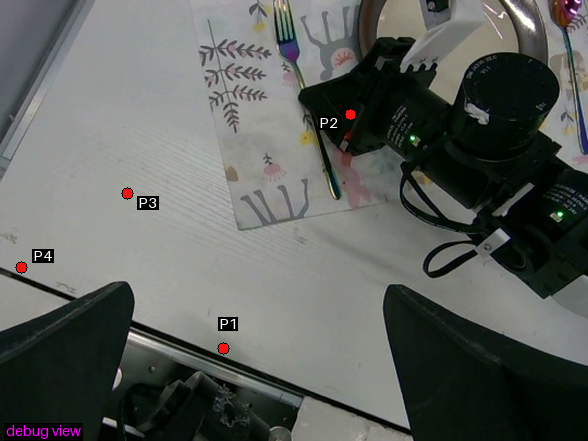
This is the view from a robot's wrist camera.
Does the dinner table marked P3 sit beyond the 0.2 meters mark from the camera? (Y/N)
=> Y
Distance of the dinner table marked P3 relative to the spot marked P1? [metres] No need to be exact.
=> 0.18 meters
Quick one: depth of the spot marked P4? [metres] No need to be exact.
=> 0.38 meters
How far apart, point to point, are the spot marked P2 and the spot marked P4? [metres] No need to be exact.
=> 0.33 meters
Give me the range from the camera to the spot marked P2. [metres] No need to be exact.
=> 0.38 meters
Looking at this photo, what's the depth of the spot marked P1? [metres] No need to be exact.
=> 0.41 meters
